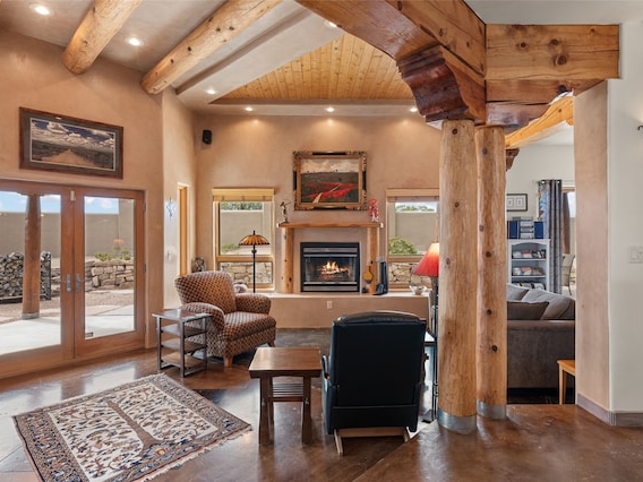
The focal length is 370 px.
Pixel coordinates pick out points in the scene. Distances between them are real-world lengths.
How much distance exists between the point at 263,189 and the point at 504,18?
4336 mm

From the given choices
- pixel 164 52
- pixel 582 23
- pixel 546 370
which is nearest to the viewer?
pixel 582 23

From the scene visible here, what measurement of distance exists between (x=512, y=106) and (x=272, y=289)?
4.66 m

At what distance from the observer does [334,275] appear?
6.14 m

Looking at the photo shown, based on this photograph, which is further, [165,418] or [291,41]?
[291,41]

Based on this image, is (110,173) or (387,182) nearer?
(110,173)

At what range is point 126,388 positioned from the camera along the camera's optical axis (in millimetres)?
3520

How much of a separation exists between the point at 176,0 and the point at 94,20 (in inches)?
30.1

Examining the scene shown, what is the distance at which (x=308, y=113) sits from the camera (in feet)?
20.1

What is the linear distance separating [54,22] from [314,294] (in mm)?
4556

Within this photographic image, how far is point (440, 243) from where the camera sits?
8.25ft

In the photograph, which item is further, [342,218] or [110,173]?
[342,218]

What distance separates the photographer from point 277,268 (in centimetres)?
623

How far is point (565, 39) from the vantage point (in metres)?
2.55

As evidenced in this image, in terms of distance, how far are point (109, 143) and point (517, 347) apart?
16.6 feet

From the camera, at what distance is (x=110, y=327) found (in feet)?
15.3

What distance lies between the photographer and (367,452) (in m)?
2.44

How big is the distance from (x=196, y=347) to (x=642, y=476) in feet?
12.5

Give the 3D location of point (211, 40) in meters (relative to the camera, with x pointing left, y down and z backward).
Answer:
(1.09, -1.98, -3.68)

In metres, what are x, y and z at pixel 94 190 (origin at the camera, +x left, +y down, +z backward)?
(2.72, -0.60, -4.50)

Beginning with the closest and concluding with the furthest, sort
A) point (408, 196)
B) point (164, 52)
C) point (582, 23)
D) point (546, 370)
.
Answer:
point (582, 23) → point (546, 370) → point (164, 52) → point (408, 196)

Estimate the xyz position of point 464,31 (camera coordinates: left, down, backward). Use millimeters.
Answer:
(-902, -1320, -2300)

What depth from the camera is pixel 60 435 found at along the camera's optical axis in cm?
269
